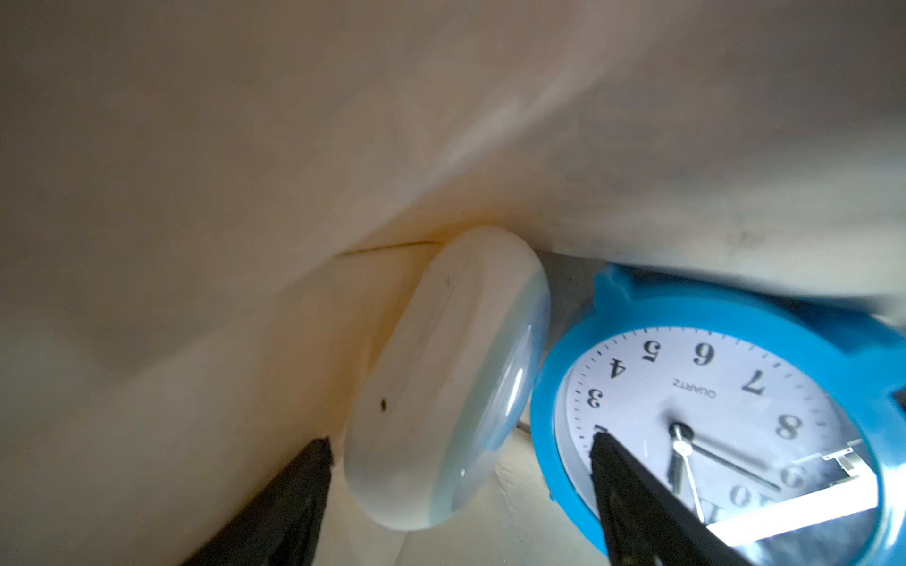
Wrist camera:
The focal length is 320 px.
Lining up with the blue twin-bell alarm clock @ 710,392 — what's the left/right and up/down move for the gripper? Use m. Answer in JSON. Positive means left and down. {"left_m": -0.086, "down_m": -0.008}
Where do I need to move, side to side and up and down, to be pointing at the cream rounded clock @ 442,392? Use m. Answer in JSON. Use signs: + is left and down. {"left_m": 0.004, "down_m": -0.019}
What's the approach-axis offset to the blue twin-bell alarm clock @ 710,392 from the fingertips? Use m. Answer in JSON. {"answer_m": 0.018}
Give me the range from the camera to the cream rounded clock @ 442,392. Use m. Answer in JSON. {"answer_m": 0.092}
